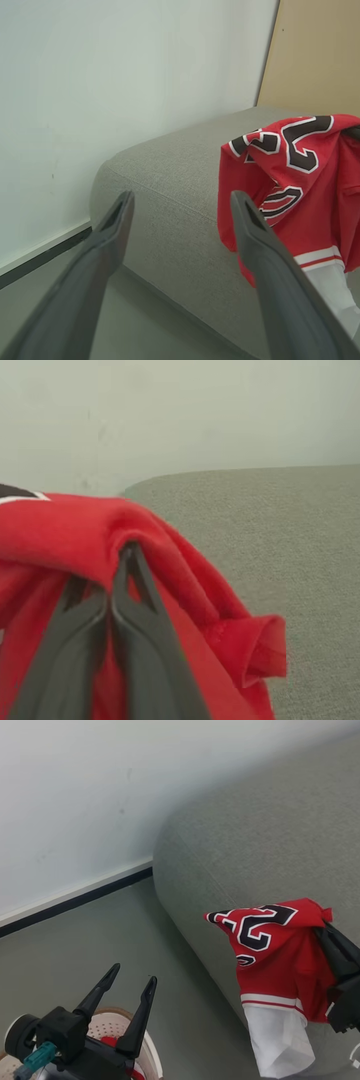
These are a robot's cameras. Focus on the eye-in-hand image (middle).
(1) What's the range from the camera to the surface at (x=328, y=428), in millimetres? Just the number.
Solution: 705
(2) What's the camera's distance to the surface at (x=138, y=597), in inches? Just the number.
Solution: 3.5
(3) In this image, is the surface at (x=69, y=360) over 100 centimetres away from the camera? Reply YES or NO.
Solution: NO
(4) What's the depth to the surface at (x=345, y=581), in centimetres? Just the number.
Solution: 36.4
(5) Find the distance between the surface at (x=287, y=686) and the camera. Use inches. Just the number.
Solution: 11.1
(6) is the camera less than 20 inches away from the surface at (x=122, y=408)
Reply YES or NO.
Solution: NO
